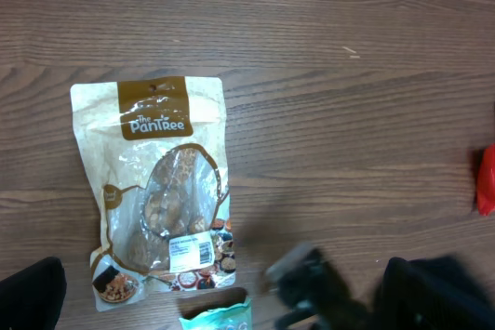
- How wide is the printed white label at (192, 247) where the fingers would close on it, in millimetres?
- about 46 millimetres
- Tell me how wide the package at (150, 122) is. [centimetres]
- about 13.3 centimetres
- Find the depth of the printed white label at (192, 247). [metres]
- about 0.315 metres
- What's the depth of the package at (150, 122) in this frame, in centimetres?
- about 29.6 centimetres
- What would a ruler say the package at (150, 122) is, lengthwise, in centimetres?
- about 21.7 centimetres
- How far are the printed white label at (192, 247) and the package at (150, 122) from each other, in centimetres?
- about 13.5 centimetres
